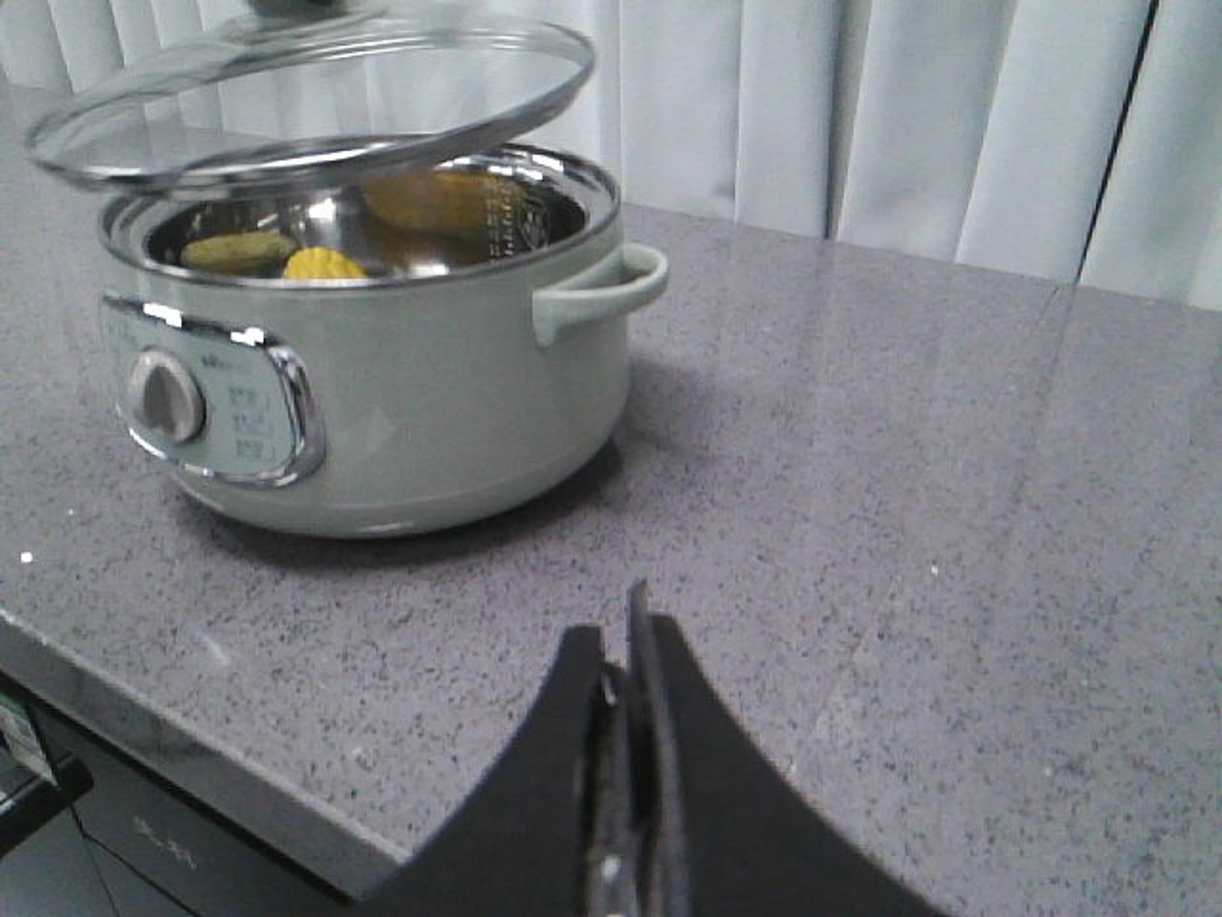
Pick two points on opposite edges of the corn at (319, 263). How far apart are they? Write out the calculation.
Physical size ≈ 3.7 cm
Edges: (286, 264), (355, 262)
Size in pixels = √((355 − 286)² + (264 − 262)²) = 69 px
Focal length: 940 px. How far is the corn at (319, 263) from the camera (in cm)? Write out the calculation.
Distance = focal length × physical size / size in pixels = 940 × 3.7 / 69 = 50.4 cm
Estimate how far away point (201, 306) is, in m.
0.362
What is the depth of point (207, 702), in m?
0.353
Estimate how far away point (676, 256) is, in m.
0.765
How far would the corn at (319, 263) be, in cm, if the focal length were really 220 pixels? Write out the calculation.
Distance = focal length × physical size / size in pixels = 220 × 3.7 / 69 = 11.8 cm
